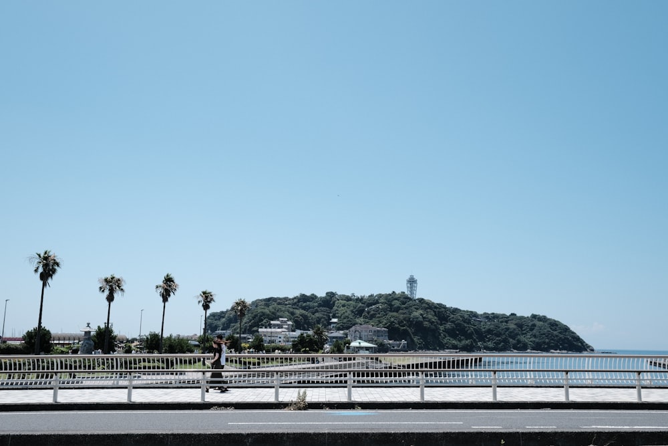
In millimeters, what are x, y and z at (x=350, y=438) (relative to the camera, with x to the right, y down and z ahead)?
(285, 3763, 9734)

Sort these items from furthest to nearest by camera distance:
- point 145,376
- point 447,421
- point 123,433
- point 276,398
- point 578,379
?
point 145,376 > point 578,379 > point 276,398 > point 447,421 > point 123,433

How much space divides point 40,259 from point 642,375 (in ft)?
193

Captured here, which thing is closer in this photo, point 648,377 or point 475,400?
point 475,400

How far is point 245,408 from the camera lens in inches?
590

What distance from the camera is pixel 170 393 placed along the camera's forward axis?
59.5 ft

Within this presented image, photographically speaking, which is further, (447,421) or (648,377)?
(648,377)

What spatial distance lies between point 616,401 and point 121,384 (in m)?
16.7

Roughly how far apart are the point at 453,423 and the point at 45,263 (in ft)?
197

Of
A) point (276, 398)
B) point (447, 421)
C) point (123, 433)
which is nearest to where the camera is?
point (123, 433)

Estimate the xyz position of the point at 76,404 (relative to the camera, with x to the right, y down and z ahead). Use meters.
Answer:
(-6.92, 4.88, 14.99)

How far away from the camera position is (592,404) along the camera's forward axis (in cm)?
1548

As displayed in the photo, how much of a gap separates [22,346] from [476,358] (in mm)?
55228

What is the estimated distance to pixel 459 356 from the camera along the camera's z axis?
20.8 m

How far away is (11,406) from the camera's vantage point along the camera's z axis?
14.7 metres

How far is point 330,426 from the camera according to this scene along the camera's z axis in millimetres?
11539

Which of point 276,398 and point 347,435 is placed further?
point 276,398

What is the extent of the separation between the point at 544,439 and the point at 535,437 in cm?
15

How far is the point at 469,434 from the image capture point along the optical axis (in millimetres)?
9727

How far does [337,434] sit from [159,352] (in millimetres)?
62451

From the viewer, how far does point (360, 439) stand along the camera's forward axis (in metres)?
9.70

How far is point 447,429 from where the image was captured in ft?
34.7

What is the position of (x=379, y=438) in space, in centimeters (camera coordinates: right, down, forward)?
(79, 374, 969)
